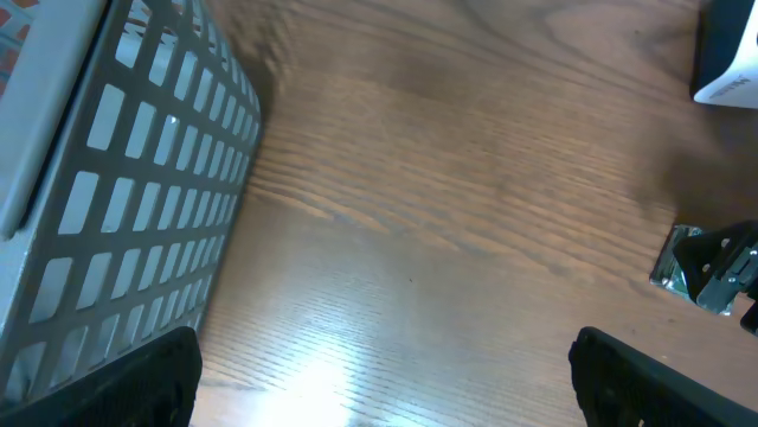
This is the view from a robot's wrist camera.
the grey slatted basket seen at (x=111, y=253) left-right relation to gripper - Left.
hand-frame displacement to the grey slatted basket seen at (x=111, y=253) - Left by 5.2 inches, then down by 1.1 inches, then forward by 3.5 inches.
